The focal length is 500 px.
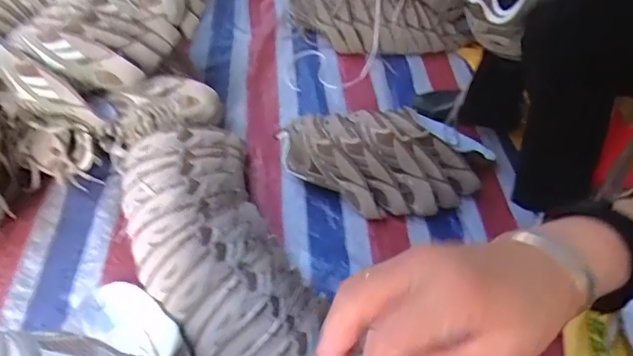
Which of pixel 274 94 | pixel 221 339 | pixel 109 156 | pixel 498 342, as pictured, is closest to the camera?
pixel 498 342

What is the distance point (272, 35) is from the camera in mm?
1392

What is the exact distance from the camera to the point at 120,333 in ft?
2.54

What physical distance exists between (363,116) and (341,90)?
1.143 feet

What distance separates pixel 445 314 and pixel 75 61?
2.745 ft

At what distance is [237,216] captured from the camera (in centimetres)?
87.5

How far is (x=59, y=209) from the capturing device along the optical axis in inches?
38.03

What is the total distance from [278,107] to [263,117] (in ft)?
0.15

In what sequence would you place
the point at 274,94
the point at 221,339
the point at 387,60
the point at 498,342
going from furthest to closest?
the point at 387,60 > the point at 274,94 > the point at 221,339 > the point at 498,342

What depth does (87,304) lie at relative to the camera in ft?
2.57

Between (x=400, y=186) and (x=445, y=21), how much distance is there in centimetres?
64.6

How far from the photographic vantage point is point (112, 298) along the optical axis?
2.608ft

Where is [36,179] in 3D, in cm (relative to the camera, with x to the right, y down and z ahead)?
(-53.3, 0.2, 95.2)

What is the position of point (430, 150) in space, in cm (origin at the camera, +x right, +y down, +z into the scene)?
(22.2, -5.4, 97.5)

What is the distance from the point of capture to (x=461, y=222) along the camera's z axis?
1.01 m

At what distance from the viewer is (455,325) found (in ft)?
0.75

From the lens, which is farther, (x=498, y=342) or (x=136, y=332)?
(x=136, y=332)

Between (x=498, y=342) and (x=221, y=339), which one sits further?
(x=221, y=339)

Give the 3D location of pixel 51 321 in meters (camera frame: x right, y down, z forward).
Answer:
(-0.424, 0.229, 0.801)

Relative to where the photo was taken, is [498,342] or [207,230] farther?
[207,230]

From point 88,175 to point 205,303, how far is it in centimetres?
46.7

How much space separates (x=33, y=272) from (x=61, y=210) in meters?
0.14

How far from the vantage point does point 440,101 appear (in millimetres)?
1203
